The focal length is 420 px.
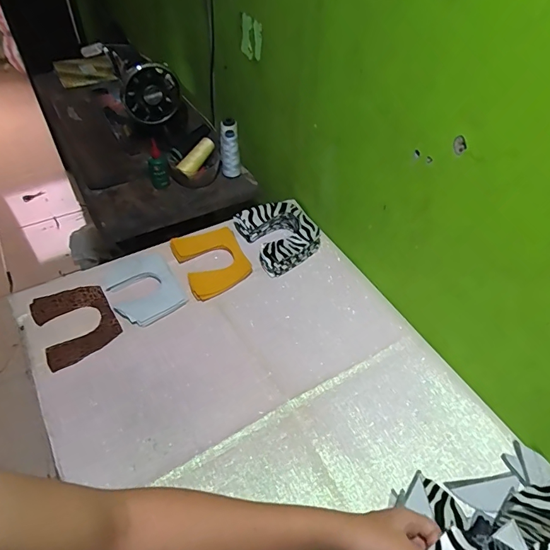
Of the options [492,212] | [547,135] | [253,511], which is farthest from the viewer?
[492,212]

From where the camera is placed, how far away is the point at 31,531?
25.9 cm

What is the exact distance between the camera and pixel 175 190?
103.3cm

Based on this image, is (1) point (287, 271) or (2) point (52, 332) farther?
(1) point (287, 271)

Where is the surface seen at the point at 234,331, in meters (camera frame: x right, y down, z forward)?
(-0.072, 0.102, 0.757)

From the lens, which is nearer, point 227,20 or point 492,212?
point 492,212

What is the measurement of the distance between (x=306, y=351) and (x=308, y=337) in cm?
3.0

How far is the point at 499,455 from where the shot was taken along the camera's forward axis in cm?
60.9

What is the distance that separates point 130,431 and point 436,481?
442mm

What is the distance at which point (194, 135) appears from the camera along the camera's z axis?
3.571 ft

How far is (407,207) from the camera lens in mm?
679

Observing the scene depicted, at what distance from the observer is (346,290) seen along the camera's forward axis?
817mm

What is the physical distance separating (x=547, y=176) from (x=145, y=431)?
2.022 feet

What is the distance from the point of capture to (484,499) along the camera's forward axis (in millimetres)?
570

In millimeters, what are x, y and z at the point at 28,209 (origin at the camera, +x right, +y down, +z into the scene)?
(-1317, -349, 2241)

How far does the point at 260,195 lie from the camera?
1.000 metres

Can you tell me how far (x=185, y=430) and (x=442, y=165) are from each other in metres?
0.531

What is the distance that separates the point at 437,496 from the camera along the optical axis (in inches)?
22.26

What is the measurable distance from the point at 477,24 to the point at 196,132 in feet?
2.444

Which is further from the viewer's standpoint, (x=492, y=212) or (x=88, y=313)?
(x=88, y=313)

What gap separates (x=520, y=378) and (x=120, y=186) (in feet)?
3.078

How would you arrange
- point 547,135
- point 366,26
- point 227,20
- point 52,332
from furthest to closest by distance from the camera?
point 227,20 → point 52,332 → point 366,26 → point 547,135

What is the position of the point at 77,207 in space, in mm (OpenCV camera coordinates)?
(-1041, -357, 2207)
